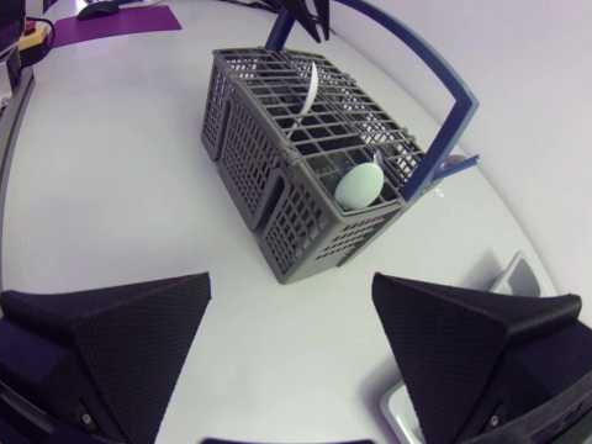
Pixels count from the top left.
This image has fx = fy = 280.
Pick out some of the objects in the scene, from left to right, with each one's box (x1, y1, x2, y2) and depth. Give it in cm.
purple mat: [53, 6, 181, 48]; 52.5 cm
gray plastic cutlery basket: [202, 11, 476, 284]; 21.2 cm
white plastic tray: [381, 252, 540, 444]; 34.9 cm

